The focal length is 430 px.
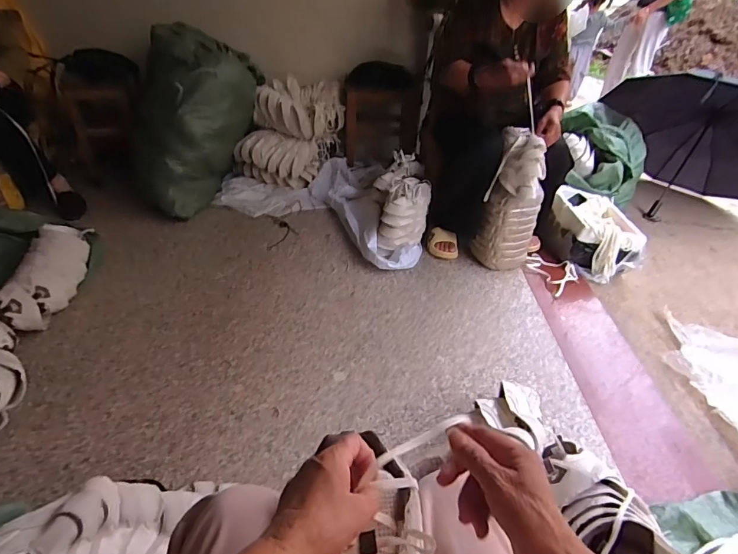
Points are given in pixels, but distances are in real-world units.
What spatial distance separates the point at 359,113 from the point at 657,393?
64.06 inches

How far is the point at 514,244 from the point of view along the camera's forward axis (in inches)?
58.69

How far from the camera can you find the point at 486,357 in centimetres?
119.6

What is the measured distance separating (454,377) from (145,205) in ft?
4.40

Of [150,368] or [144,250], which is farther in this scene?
[144,250]

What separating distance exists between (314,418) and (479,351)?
1.628ft

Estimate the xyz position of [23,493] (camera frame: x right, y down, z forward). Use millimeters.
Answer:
(-651, 408, 823)

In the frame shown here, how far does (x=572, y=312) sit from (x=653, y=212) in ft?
3.99

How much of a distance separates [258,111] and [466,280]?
1066mm

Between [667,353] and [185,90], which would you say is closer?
[667,353]

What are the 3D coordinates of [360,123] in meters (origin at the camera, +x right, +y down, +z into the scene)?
(-0.042, -0.739, 2.092)

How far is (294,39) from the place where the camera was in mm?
2180

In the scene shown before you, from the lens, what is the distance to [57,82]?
1.65 meters

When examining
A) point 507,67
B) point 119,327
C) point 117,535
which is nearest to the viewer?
point 117,535

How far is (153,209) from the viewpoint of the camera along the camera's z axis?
1.66 meters

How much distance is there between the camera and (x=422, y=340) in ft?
4.06

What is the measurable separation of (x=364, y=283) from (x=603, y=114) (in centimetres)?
157.0

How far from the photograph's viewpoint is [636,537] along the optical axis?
2.407ft

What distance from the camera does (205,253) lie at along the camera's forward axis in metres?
1.51

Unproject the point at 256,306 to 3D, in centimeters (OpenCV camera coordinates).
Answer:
(-32.8, 8.5, 127.3)

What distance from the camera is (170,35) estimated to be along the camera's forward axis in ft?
5.47

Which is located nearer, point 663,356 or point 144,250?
point 663,356

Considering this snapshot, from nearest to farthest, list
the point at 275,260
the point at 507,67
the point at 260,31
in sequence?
the point at 507,67 → the point at 275,260 → the point at 260,31
